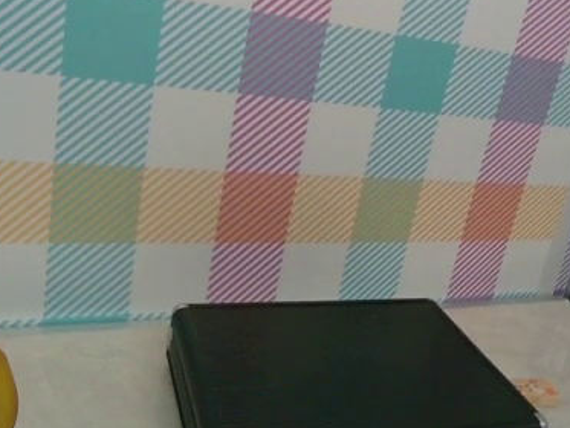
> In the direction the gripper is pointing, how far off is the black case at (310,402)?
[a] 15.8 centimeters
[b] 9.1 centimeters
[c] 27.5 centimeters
[c]
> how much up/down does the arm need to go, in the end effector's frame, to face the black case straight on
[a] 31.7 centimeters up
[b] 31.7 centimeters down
[b]
